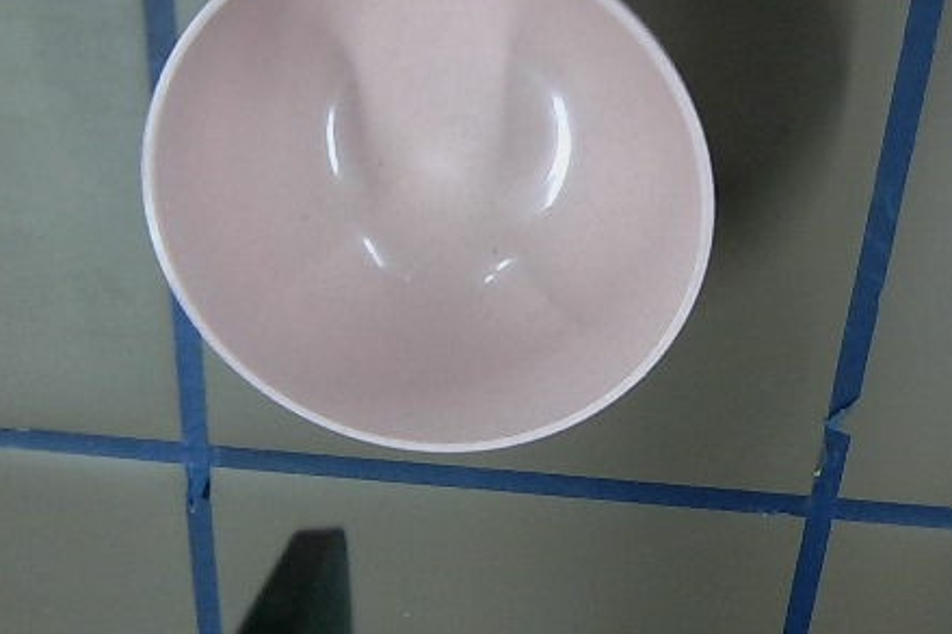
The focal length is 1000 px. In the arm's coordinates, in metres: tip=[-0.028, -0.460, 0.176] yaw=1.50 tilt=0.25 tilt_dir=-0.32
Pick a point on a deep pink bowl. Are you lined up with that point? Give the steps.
Deep pink bowl: at (427, 185)
Going straight down, the gripper lands at: (644, 230)
Gap right in the picture: about -0.071 m
Gap up in the picture: about -0.001 m
Picture right, in the arm's axes = (cos(yaw), sin(yaw)) = (cos(1.50), sin(1.50)) = (0.071, 0.997)
Picture up, in the arm's axes = (-sin(yaw), cos(yaw)) = (-0.997, 0.071)
Move = gap right * picture right + gap up * picture up = -0.071 * (0.071, 0.997) + (-0.001) * (-0.997, 0.071) = (-0.004, -0.071) m
Goal = tip + move = (-0.028, -0.460) + (-0.004, -0.071) = (-0.032, -0.531) m
Length of the move = sqrt((-0.004)^2 + (-0.071)^2) = 0.071 m
Lined up (within 0.02 m)? 0.071 >= 0.02, so no
